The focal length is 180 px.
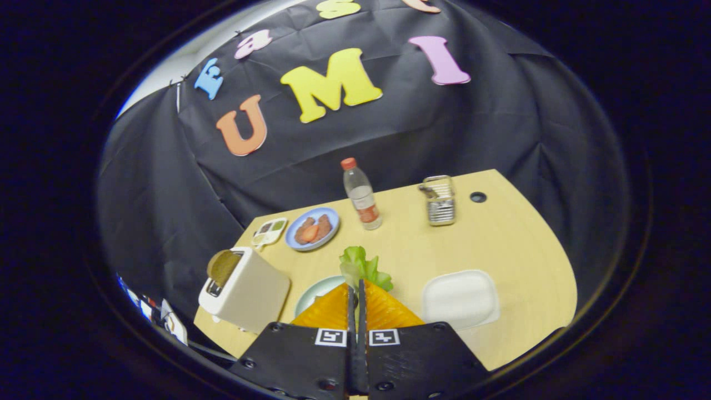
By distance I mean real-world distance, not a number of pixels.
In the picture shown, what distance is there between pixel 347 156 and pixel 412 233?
1.565 ft

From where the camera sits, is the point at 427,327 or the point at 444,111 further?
the point at 444,111

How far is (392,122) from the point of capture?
2.092 feet

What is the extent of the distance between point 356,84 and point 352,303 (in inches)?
29.82

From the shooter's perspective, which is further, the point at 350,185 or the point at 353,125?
the point at 353,125

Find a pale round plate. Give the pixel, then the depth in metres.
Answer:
(311, 294), 0.350 metres

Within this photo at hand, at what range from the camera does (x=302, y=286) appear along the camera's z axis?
411 millimetres

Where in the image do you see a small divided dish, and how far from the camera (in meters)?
[269, 230], 0.677 meters

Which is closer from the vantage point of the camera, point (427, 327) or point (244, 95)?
point (427, 327)

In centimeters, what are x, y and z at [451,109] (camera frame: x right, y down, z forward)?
(36.7, -43.2, 55.6)

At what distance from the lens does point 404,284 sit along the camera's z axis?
337 millimetres

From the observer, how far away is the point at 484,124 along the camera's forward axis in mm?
559

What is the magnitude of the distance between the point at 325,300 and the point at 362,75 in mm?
769

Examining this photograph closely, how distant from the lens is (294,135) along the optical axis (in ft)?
2.326

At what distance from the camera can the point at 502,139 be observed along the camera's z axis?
1.885ft

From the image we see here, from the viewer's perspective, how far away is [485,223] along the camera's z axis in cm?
37.9

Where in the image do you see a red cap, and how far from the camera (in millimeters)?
(349, 164), 412 millimeters

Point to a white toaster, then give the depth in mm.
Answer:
(244, 288), 266 mm

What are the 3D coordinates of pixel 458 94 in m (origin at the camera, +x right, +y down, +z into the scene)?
(0.391, -0.500, 0.499)

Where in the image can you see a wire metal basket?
(440,201)

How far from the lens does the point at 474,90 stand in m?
0.463

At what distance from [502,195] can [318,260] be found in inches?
23.66

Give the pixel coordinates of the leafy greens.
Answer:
(363, 268)
